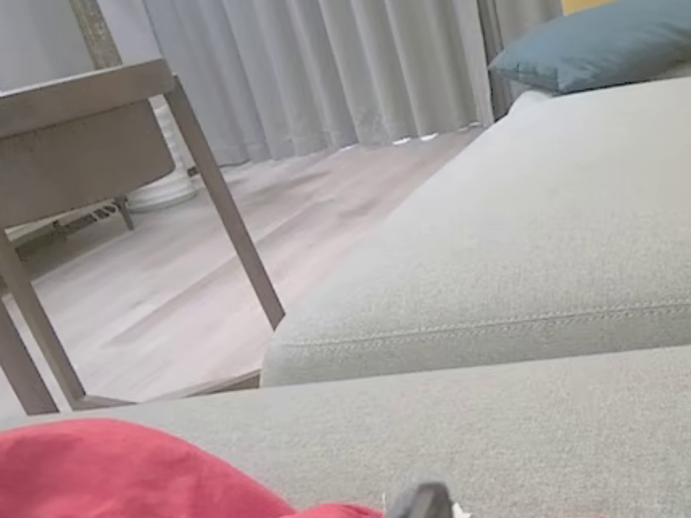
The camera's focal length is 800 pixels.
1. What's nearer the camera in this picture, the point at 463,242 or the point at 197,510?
I'd say the point at 197,510.
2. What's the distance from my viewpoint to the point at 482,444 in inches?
Its depth is about 15.0 inches.
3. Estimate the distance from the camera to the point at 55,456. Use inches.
It's about 12.2 inches away.
